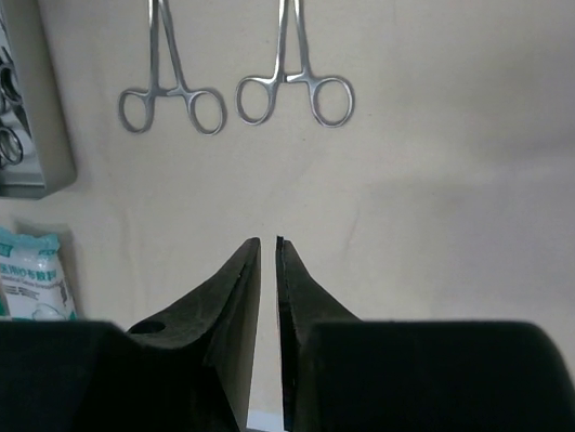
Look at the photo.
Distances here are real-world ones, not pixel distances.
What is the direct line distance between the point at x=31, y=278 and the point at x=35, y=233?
Around 37 millimetres, point to point.
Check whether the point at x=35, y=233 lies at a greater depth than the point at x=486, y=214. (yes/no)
Yes
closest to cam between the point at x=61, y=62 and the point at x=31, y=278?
Should be the point at x=61, y=62.
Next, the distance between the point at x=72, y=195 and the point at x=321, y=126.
Best guess: 195 millimetres.
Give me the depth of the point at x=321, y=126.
Looks like 248 millimetres.
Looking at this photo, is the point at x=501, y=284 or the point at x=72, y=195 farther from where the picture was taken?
It's the point at x=72, y=195.
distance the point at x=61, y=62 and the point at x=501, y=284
About 313 millimetres, straight-line.
